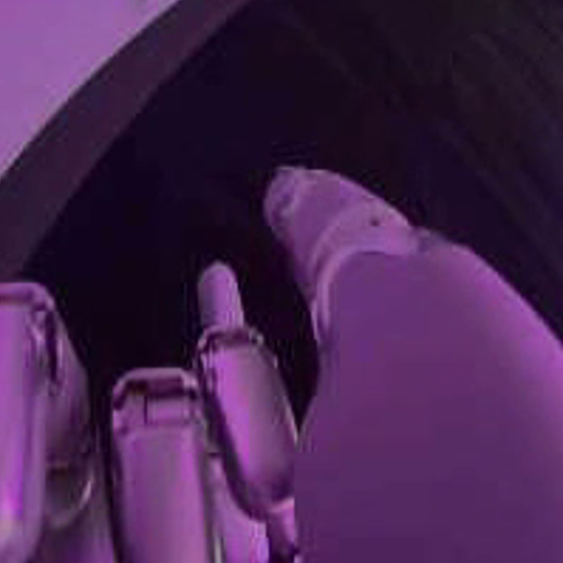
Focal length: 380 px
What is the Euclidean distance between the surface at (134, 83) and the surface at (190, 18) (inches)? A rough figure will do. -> 3
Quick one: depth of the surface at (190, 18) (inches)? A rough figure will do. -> 13
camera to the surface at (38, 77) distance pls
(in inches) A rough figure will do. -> 7
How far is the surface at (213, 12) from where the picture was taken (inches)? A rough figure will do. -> 14
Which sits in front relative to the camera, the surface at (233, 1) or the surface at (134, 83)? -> surface at (134, 83)
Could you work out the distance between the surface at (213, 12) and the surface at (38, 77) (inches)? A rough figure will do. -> 9
